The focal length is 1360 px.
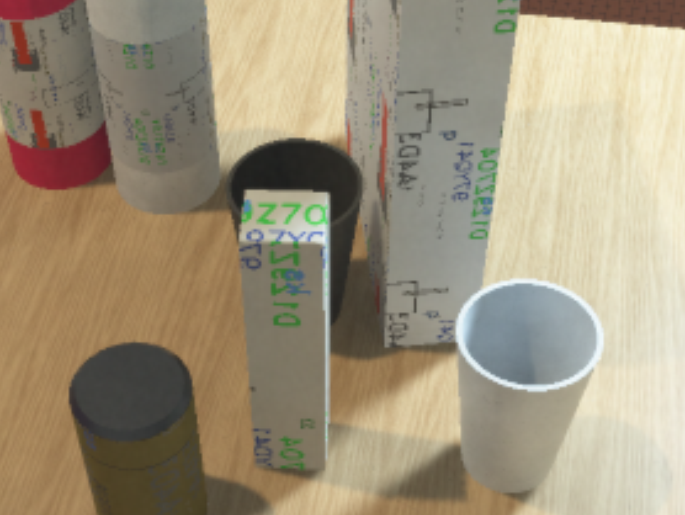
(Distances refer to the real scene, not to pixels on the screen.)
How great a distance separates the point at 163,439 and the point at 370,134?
0.26 meters

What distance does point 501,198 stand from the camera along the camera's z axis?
0.97 metres

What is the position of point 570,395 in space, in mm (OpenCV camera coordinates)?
(120, 73, 730)

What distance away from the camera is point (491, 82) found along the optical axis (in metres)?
0.73

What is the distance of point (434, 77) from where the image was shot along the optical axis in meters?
0.72

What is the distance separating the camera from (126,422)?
68.9 centimetres

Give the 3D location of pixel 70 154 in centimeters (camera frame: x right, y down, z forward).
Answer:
(-19.2, -7.4, 95.7)

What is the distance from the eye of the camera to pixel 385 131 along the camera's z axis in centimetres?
78.5

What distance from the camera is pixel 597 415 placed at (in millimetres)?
846

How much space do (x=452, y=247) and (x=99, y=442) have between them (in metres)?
0.25

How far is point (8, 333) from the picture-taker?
88.7 cm

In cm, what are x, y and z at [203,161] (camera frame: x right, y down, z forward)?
(-9.6, -6.6, 94.5)

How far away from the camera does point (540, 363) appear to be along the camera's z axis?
2.626 ft

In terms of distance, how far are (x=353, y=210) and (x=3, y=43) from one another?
0.26 metres

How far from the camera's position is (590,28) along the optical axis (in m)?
1.10
